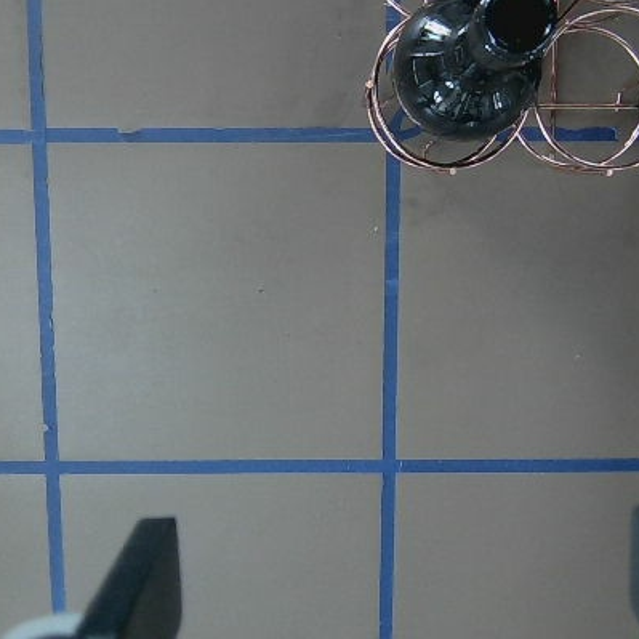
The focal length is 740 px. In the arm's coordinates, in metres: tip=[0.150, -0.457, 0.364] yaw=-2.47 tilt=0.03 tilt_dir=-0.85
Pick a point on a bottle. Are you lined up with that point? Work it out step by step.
Bottle: at (442, 66)
Spot straight below the gripper: (364, 302)
Offset right in the image ≈ 0.033 m
Offset up in the image ≈ 0.132 m
Image right, in the arm's axes = (cos(yaw), sin(yaw)) = (cos(-2.47), sin(-2.47)) = (-0.783, -0.622)
Image up, in the arm's axes = (-sin(yaw), cos(yaw)) = (0.622, -0.783)
Move = offset right · image right + offset up · image up = 0.033 · (-0.783, -0.622) + 0.132 · (0.622, -0.783) = (0.056, -0.124) m
Target = tip + move = (0.150, -0.457) + (0.056, -0.124) = (0.206, -0.581) m
Length of the move = √(0.056² + (-0.124)²) = 0.136 m
Lined up (within 0.02 m)? 0.136 ≥ 0.02, so no
